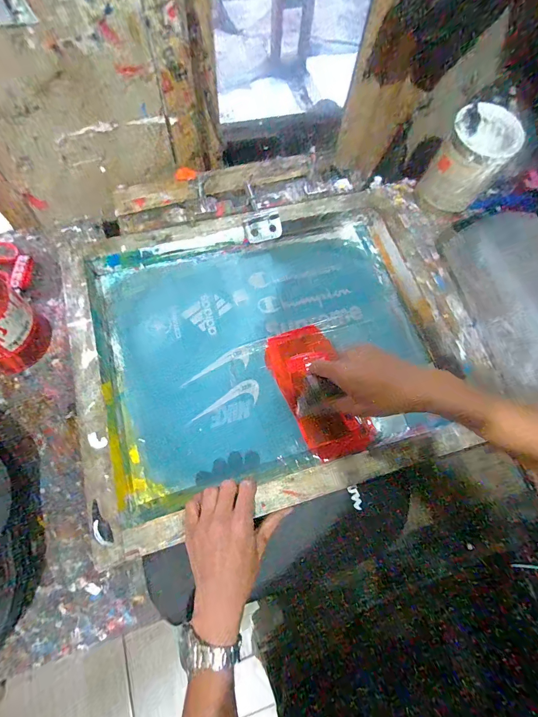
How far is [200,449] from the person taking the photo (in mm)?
467

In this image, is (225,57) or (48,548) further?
(225,57)

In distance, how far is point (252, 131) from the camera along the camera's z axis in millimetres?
805

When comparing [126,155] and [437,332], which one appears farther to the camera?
[126,155]

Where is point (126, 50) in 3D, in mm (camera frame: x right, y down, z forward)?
(-203, -438, 494)

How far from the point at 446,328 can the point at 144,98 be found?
1.975ft

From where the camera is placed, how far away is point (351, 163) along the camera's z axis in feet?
2.858

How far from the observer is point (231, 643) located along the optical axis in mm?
327

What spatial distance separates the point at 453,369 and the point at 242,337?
1.071 ft

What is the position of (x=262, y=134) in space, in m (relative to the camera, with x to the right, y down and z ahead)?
(-0.015, -0.525, 0.811)

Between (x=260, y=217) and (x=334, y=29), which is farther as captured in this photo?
(x=334, y=29)

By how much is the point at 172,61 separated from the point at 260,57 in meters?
2.121

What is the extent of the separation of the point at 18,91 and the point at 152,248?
26.7 cm

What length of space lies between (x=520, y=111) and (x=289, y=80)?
6.536 feet

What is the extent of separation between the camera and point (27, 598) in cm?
38.7

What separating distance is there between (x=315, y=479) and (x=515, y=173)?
707 millimetres

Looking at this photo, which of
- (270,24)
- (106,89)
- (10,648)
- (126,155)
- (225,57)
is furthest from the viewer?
(225,57)

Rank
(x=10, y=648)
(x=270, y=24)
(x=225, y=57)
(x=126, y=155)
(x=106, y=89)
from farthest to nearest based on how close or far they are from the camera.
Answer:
1. (x=225, y=57)
2. (x=270, y=24)
3. (x=126, y=155)
4. (x=106, y=89)
5. (x=10, y=648)

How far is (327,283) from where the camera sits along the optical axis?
0.583 meters

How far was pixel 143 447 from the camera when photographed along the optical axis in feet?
1.508

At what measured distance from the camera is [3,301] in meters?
0.425

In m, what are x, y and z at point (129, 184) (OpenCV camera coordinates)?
(-0.266, -0.332, 0.653)

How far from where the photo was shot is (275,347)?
0.527 meters
